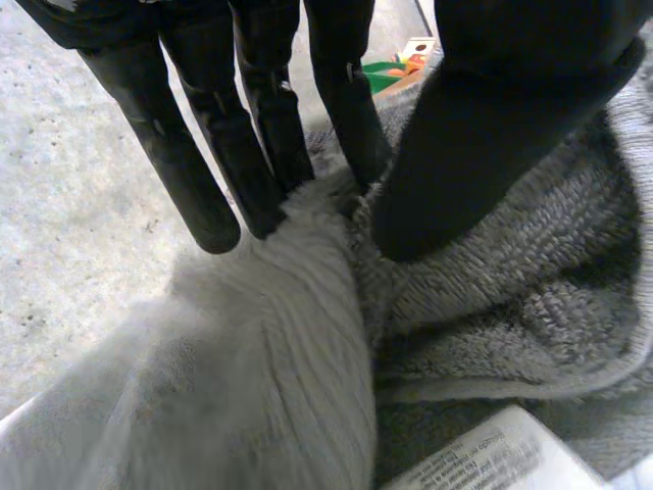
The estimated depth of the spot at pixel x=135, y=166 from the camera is 624 millimetres.
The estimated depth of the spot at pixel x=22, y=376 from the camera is 445 millimetres.
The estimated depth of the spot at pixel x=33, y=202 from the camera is 498 millimetres.
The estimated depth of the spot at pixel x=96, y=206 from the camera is 560 millimetres.
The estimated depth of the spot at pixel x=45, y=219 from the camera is 504 millimetres.
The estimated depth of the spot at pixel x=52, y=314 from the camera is 483 millimetres.
